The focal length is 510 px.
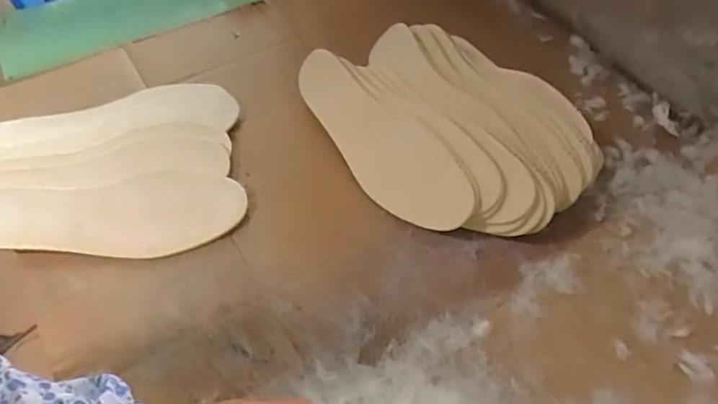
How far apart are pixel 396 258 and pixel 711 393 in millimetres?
276

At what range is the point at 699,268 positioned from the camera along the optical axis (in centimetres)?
43.8

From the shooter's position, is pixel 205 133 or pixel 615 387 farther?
pixel 205 133

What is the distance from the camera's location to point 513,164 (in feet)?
1.562

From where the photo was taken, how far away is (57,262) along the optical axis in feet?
1.620

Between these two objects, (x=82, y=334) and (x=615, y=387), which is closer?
(x=615, y=387)

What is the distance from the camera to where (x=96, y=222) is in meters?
0.508

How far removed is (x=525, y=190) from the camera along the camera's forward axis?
477 millimetres

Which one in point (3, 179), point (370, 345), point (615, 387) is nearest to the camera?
point (615, 387)

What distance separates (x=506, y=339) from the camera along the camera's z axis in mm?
410

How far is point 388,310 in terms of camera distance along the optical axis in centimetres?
47.8

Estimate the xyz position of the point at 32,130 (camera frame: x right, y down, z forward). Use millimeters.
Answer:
(-362, -79, 566)

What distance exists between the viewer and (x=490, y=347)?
40.9cm

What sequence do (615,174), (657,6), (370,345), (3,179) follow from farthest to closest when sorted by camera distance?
(657,6)
(615,174)
(3,179)
(370,345)

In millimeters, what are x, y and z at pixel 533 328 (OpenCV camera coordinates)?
(140, 102, 412)

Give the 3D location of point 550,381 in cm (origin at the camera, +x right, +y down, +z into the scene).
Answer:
(14.9, 14.0, 39.7)

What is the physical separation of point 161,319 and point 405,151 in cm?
28.7

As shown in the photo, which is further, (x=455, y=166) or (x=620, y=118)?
(x=620, y=118)

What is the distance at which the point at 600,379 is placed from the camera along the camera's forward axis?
39.0 centimetres

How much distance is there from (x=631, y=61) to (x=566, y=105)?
192 millimetres

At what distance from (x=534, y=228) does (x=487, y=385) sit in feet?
0.545

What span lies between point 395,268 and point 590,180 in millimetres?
227

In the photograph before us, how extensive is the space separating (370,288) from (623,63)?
45.9 cm
